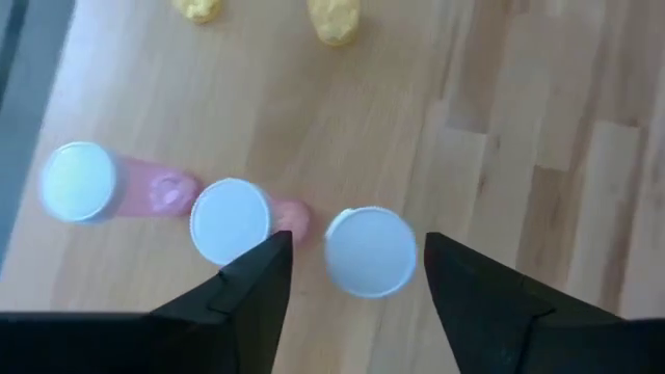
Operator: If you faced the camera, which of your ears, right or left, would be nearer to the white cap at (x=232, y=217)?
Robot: right
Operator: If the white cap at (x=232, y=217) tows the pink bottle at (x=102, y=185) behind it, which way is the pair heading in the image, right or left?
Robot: right
